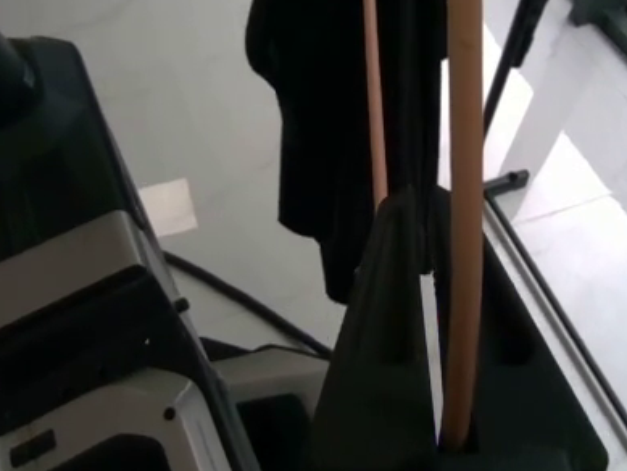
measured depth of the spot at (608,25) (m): 1.66
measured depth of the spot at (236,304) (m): 1.23
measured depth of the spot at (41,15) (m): 1.75
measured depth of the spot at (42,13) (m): 1.76
